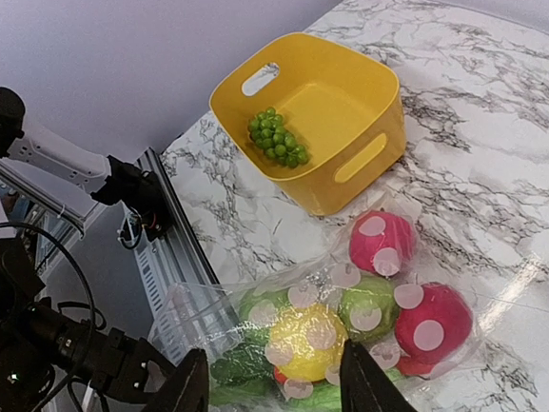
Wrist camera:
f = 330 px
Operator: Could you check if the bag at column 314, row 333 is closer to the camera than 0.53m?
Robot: Yes
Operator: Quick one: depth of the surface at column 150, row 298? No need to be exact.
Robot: ~54cm
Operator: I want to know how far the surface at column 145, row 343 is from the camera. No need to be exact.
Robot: ~28cm
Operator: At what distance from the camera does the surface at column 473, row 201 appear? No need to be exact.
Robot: ~35cm
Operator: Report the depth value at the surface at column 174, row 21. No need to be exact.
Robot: ~67cm
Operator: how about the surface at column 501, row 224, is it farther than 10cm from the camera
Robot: Yes
